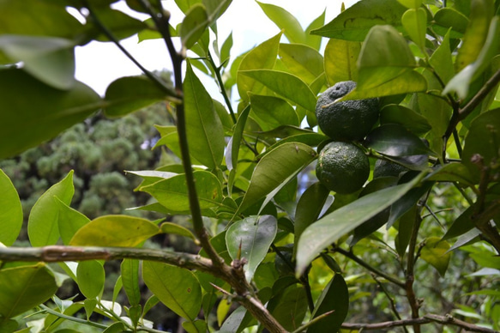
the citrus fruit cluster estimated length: 3.7 in
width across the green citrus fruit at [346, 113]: 2.0 in
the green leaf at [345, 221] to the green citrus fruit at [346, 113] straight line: 5.5 in
